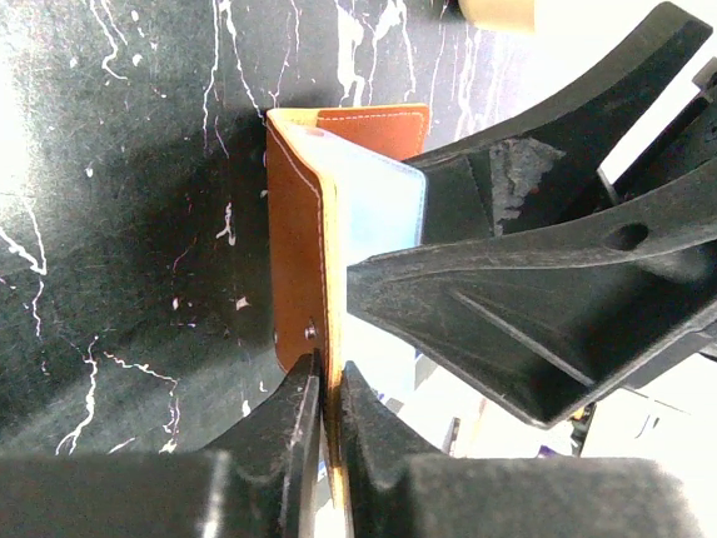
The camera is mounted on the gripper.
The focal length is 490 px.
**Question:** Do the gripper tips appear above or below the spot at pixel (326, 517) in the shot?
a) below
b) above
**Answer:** b)

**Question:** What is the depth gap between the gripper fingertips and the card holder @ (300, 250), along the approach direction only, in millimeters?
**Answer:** 14 mm

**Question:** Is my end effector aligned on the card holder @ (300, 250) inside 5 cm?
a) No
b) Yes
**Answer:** b)

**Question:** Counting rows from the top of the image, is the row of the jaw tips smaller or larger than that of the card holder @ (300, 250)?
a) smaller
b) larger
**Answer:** b)

